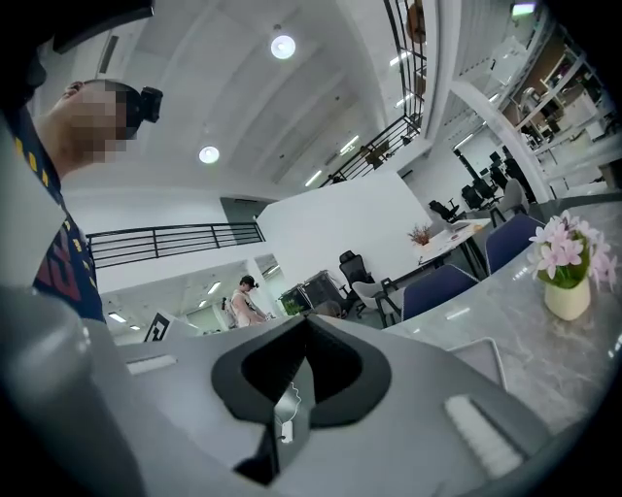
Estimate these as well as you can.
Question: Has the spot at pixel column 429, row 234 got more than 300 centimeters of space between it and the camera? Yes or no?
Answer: no

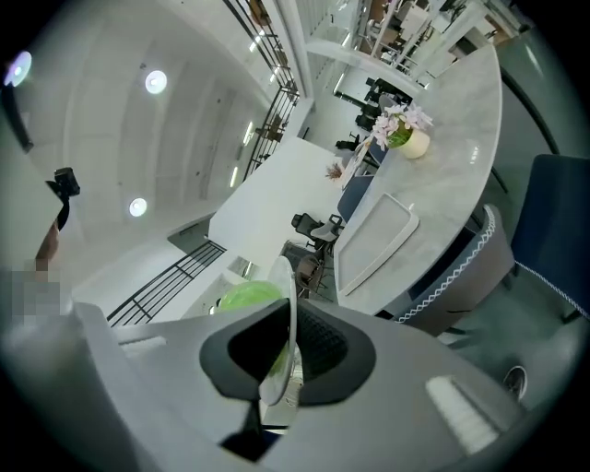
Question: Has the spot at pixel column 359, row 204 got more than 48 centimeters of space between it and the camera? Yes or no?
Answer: yes

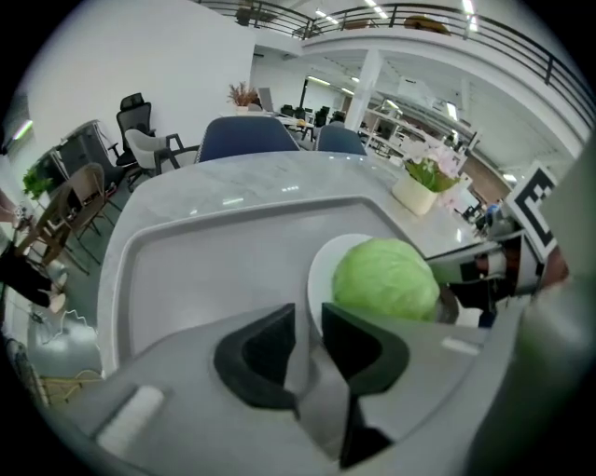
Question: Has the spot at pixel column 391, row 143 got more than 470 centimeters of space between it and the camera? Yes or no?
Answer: no

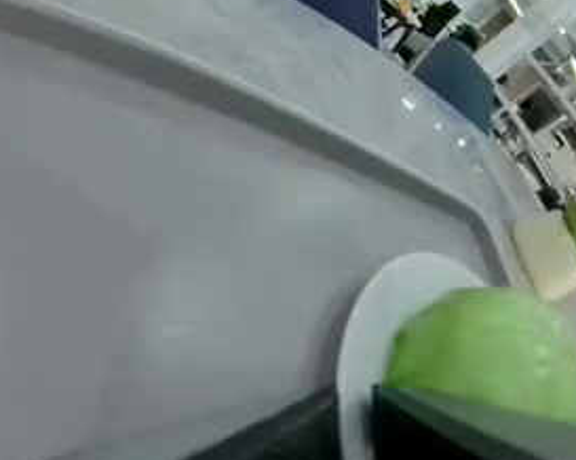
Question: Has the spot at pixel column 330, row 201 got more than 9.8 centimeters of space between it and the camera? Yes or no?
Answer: yes

